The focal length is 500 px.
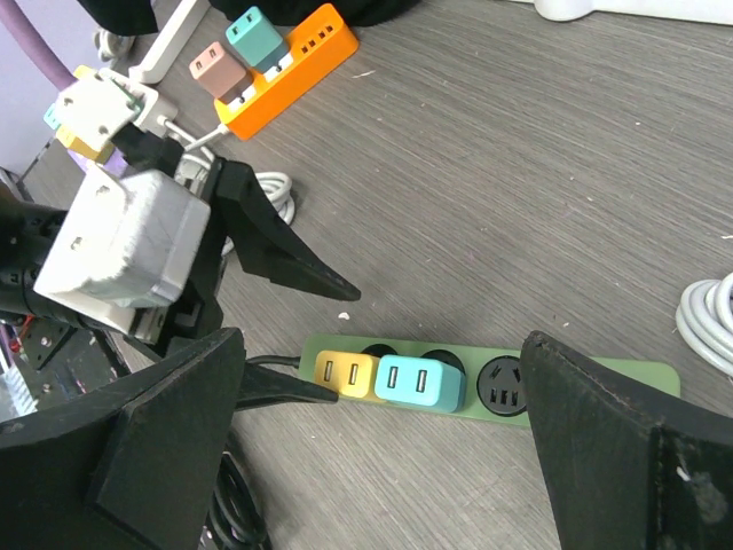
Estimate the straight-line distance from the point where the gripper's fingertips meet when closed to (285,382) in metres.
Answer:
0.130

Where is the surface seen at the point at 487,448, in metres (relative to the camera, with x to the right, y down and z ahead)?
(0.079, 0.113, 0.317)

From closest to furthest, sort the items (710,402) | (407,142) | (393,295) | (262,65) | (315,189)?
(710,402) → (393,295) → (407,142) → (315,189) → (262,65)

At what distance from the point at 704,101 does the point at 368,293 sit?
0.273 m

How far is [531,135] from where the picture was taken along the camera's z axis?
0.374 metres

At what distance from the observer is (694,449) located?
0.203 ft

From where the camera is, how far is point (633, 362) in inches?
11.44

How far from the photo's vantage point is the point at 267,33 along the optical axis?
0.473 metres

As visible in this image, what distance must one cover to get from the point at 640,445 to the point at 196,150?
55.9cm

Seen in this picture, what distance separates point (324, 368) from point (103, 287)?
151 millimetres

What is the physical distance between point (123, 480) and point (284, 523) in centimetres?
32.0

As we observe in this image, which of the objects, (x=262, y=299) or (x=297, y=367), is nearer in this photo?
(x=297, y=367)

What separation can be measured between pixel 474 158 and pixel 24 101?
72.2 centimetres

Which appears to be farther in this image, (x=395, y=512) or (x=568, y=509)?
(x=395, y=512)

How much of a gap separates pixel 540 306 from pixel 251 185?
20.4 cm

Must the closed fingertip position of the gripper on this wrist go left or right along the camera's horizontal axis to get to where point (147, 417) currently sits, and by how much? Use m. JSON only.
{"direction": "left", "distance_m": 0.045}

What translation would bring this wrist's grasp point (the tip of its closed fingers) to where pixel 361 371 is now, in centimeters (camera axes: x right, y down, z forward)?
(-0.6, 3.7, 14.4)

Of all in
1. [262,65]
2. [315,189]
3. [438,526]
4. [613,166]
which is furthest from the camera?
[262,65]

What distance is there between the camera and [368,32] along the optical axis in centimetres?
49.7

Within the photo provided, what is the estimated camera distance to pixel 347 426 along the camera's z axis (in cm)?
36.9

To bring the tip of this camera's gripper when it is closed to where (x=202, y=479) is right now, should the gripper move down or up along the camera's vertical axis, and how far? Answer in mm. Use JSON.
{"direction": "down", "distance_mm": 29}

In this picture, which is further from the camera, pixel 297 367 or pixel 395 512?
pixel 297 367

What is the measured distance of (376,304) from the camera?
392 millimetres

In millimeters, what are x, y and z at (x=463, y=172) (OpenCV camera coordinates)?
(77, -82, 393)

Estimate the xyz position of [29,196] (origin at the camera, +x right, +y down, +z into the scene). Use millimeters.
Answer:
(-478, -111, 720)

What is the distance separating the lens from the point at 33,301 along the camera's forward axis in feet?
0.785

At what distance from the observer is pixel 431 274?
37.7 cm
